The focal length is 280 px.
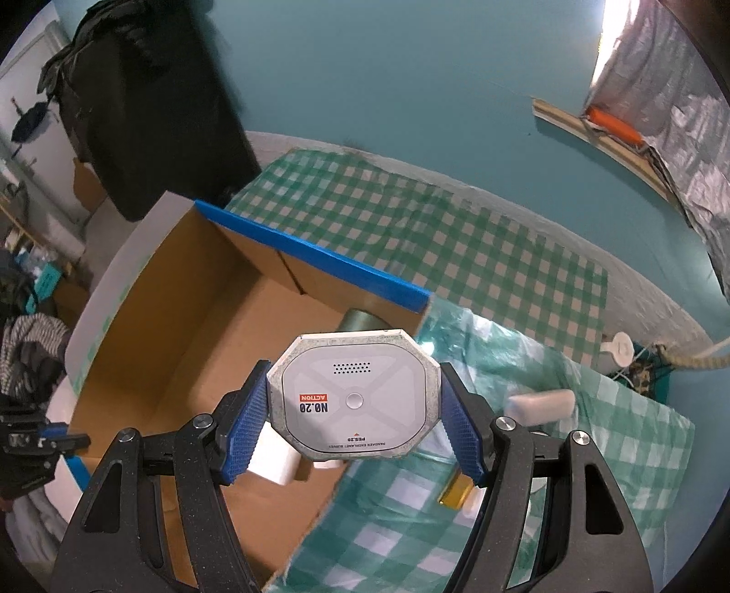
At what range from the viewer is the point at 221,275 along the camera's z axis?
29.2 centimetres

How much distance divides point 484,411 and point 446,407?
0.057 feet

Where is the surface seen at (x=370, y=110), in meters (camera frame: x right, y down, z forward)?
(0.048, -0.504, 0.649)

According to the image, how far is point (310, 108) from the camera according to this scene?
735 millimetres

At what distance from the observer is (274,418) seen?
0.322 ft

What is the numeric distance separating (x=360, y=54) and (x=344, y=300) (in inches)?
25.26

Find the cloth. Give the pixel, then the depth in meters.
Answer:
[502,274], 0.638 meters

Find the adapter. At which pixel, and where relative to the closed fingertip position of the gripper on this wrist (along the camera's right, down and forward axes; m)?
(274, 463), offset (-0.067, 0.103, 0.068)

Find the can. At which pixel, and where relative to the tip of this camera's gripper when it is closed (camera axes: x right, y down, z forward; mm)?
[358, 322], offset (3, -14, 101)

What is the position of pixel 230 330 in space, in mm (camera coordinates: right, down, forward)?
(-133, 38, 284)

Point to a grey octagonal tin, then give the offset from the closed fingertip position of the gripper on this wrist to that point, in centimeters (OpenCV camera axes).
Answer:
(354, 397), offset (-0.1, 0.1, -3.0)

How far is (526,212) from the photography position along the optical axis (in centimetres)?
64.2

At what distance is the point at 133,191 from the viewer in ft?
2.36

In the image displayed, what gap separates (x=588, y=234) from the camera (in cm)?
55.3

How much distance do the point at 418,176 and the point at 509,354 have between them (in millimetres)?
666

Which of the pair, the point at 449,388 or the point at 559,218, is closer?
the point at 449,388

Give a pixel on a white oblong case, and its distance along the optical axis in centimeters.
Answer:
(541, 404), 18.5 centimeters

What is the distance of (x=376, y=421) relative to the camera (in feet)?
0.32

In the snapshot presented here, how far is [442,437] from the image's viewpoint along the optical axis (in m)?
0.22

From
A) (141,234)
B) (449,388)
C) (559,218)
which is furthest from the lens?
(559,218)

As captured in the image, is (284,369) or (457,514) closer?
(284,369)

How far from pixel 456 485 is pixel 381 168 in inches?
32.90

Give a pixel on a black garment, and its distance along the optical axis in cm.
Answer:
(151, 114), 59.3 cm
